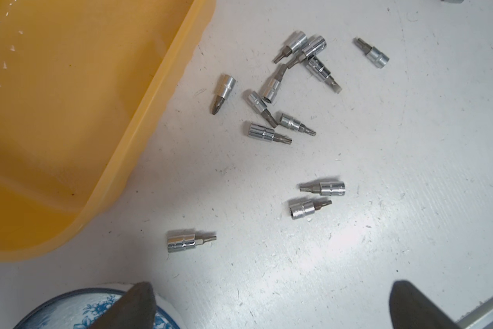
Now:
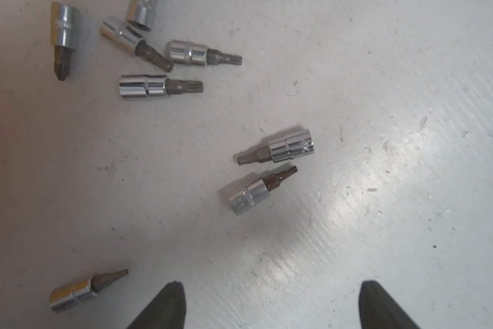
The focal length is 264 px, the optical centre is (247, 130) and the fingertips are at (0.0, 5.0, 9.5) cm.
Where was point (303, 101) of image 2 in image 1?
[341, 165]
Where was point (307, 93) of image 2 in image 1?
[344, 161]
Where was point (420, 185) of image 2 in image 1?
[395, 231]
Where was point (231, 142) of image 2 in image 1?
[296, 176]
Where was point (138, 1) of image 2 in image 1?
[271, 88]
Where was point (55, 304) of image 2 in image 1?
[171, 244]
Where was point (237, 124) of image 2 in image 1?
[303, 168]
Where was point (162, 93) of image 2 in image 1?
[271, 138]
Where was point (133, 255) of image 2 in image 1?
[220, 228]
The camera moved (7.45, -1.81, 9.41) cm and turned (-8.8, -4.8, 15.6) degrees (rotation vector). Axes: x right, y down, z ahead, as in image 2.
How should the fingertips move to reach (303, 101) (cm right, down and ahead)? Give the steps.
In image 1: (341, 165)
Lens distortion: small
Corrected for the turn = (341, 165) rotated by (8.8, 4.8, -15.6) degrees = (367, 95)
Disparity in x = 367 - 303 = 64 px
Pixels from centre = 367 - 247 = 120 px
Depth = (focal length * move right - pixels from centre * move ahead) / disparity = (264 * 7.45 - 120 * 9.41) / 64 = (1966.8 - 1129.2) / 64 = 837.6 / 64 = 13.1 cm
Right of the camera = (x - centre x) * depth / focal length = (303 - 247) * 13.1 / 264 = 2.8 cm
Down from the camera = (y - centre y) * depth / focal length = (101 - 130) * 13.1 / 264 = -1.4 cm
From the fingertips = (right, down, depth) - fingertips = (2.8, -1.4, 13.1) - (0.0, 5.0, 9.5) = (2.8, -6.4, 3.6) cm
Is that point where the fingertips would close? no
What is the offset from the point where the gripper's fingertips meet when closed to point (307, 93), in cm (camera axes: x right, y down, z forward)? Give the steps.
In image 1: (344, 161)
Lens distortion: small
Corrected for the turn = (344, 161) rotated by (8.8, 4.8, -15.6) degrees = (369, 90)
Disparity in x = 369 - 307 = 62 px
Pixels from centre = 369 - 247 = 122 px
Depth = (focal length * move right - pixels from centre * move ahead) / disparity = (264 * 7.45 - 122 * 9.41) / 62 = (1966.8 - 1148.02) / 62 = 818.78 / 62 = 13.2 cm
Right of the camera = (x - centre x) * depth / focal length = (307 - 247) * 13.2 / 264 = 3.0 cm
Down from the camera = (y - centre y) * depth / focal length = (93 - 130) * 13.2 / 264 = -1.8 cm
From the fingertips = (right, down, depth) - fingertips = (3.0, -1.8, 13.2) - (0.0, 5.0, 9.5) = (3.0, -6.8, 3.7) cm
Is that point where the fingertips would close? no
